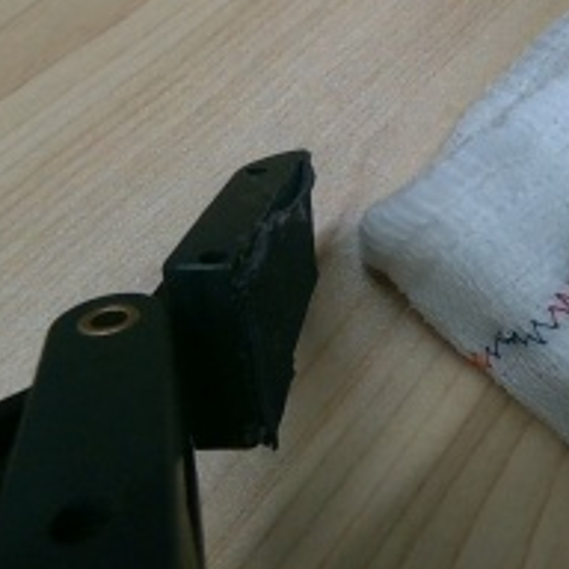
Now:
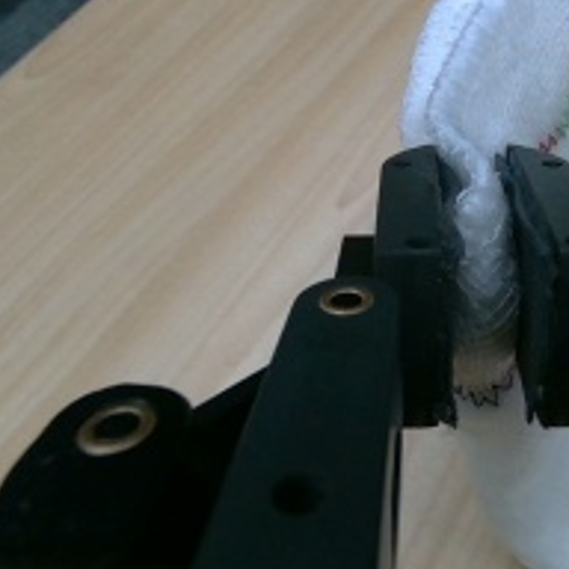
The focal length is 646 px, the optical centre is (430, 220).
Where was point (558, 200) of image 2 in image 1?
on the gripper
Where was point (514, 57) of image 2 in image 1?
moved
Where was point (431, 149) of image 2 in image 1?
moved
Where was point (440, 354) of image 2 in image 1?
on the gripper
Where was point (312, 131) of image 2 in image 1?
out of view
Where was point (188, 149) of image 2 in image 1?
out of view
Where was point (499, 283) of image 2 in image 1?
moved
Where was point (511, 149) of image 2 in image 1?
on the gripper
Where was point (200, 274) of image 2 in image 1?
out of view
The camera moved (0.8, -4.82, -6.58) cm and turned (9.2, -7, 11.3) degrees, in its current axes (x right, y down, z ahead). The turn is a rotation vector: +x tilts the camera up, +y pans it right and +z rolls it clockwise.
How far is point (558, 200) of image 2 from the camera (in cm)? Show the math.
Match in image 1: it moves with the camera, so can't triangulate
Estimated depth ≈ 8.7 cm
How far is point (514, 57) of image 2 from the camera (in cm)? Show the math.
Match in image 1: it moved, so can't triangulate
Estimated depth ≈ 10.4 cm
